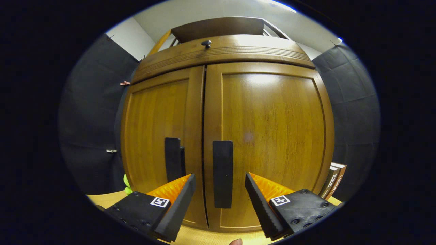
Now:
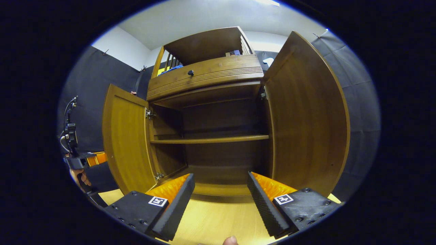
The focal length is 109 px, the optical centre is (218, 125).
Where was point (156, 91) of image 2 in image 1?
[146, 70]
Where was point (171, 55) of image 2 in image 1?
[177, 40]
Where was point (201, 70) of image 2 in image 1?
[220, 43]
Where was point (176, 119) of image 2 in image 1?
hidden
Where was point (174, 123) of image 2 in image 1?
hidden
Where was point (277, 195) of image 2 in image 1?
on the gripper
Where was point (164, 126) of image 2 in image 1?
hidden
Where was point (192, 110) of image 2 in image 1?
hidden
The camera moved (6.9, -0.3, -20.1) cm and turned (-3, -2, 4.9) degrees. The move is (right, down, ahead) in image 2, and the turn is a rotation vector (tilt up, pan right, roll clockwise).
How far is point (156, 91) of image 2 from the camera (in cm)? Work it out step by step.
Match in image 1: (146, 70)
Lens distortion: too large to triangulate
Depth by eye ~ 45.3 cm
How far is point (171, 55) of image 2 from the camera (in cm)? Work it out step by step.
Match in image 1: (177, 40)
Lens distortion: too large to triangulate
Depth by eye ~ 68.8 cm
